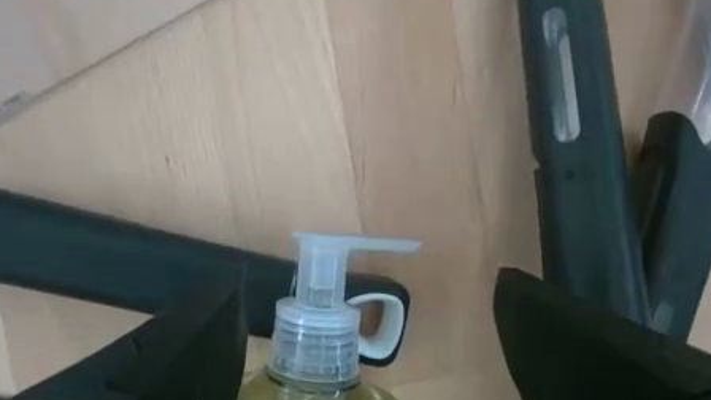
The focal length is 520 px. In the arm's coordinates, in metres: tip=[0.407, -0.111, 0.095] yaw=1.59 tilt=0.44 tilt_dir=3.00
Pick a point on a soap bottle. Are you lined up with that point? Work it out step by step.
Soap bottle: pixel (318, 380)
Going straight down, the gripper lands at: (343, 285)
Error right in the picture ≈ -0.007 m
Error up in the picture ≈ -0.025 m
Picture right, in the arm's axes = (cos(yaw), sin(yaw)) = (cos(1.59), sin(1.59)) = (-0.019, 1.000)
Picture up, in the arm's axes = (-sin(yaw), cos(yaw)) = (-1.000, -0.019)
Move = error right · picture right + error up · picture up = -0.007 · (-0.019, 1.000) + (-0.025) · (-1.000, -0.019) = (0.025, -0.007) m
Target = tip + move = (0.407, -0.111) + (0.025, -0.007) = (0.432, -0.118) m
Length of the move = √(0.025² + (-0.007)²) = 0.026 m
Lined up (within 0.02 m)? 0.026 ≥ 0.02, so no
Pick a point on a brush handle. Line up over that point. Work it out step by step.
Brush handle: pixel (127, 251)
Going straight down, the gripper lands at: (343, 285)
Error right in the picture ≈ -0.067 m
Error up in the picture ≈ 0.009 m
Picture right, in the arm's axes = (cos(yaw), sin(yaw)) = (cos(1.59), sin(1.59)) = (-0.019, 1.000)
Picture up, in the arm's axes = (-sin(yaw), cos(yaw)) = (-1.000, -0.019)
Move = error right · picture right + error up · picture up = -0.067 · (-0.019, 1.000) + 0.009 · (-1.000, -0.019) = (-0.008, -0.067) m
Target = tip + move = (0.407, -0.111) + (-0.008, -0.067) = (0.399, -0.178) m
Length of the move = √((-0.008)² + (-0.067)²) = 0.067 m
Lined up to begin with (within 0.02 m)? 0.067 ≥ 0.02, so no
